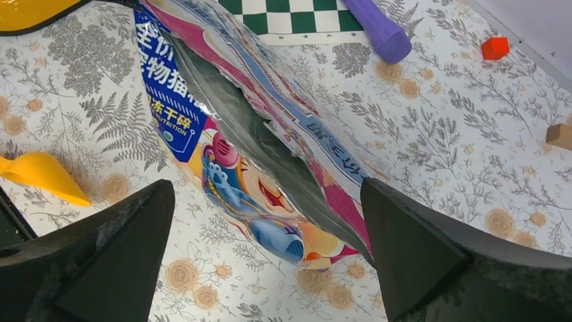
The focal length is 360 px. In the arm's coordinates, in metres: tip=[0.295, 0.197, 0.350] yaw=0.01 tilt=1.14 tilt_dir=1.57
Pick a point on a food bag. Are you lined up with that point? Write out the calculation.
Food bag: pixel (276, 170)
Spot straight below the gripper: (265, 213)
Offset right in the image ≈ 0.006 m
Offset up in the image ≈ 0.018 m
Image right, in the arm's axes = (cos(yaw), sin(yaw)) = (cos(0.01), sin(0.01)) = (1.000, 0.010)
Image up, in the arm's axes = (-sin(yaw), cos(yaw)) = (-0.010, 1.000)
Move = offset right * image right + offset up * image up = 0.006 * (1.000, 0.010) + 0.018 * (-0.010, 1.000) = (0.006, 0.018) m
Goal = tip + move = (0.295, 0.197) + (0.006, 0.018) = (0.301, 0.215) m
Distance to move = sqrt(0.006^2 + 0.018^2) = 0.019 m
Lined up (within 0.02 m)? 0.019 < 0.02, so yes
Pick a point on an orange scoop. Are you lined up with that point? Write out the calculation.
Orange scoop: pixel (35, 170)
Spot straight below the gripper: (265, 213)
Offset right in the image ≈ -0.283 m
Offset up in the image ≈ 0.059 m
Image right, in the arm's axes = (cos(yaw), sin(yaw)) = (cos(0.01), sin(0.01)) = (1.000, 0.010)
Image up, in the arm's axes = (-sin(yaw), cos(yaw)) = (-0.010, 1.000)
Move = offset right * image right + offset up * image up = -0.283 * (1.000, 0.010) + 0.059 * (-0.010, 1.000) = (-0.284, 0.056) m
Goal = tip + move = (0.295, 0.197) + (-0.284, 0.056) = (0.011, 0.253) m
Distance to move = sqrt((-0.284)^2 + 0.056^2) = 0.289 m
Lined up (within 0.02 m)? 0.289 >= 0.02, so no
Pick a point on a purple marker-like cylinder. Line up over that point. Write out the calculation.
Purple marker-like cylinder: pixel (389, 38)
Spot straight below the gripper: (265, 213)
Offset right in the image ≈ 0.175 m
Offset up in the image ≈ 0.250 m
Image right, in the arm's axes = (cos(yaw), sin(yaw)) = (cos(0.01), sin(0.01)) = (1.000, 0.010)
Image up, in the arm's axes = (-sin(yaw), cos(yaw)) = (-0.010, 1.000)
Move = offset right * image right + offset up * image up = 0.175 * (1.000, 0.010) + 0.250 * (-0.010, 1.000) = (0.172, 0.252) m
Goal = tip + move = (0.295, 0.197) + (0.172, 0.252) = (0.467, 0.449) m
Distance to move = sqrt(0.172^2 + 0.252^2) = 0.305 m
Lined up before moving (within 0.02 m)? 0.305 >= 0.02, so no
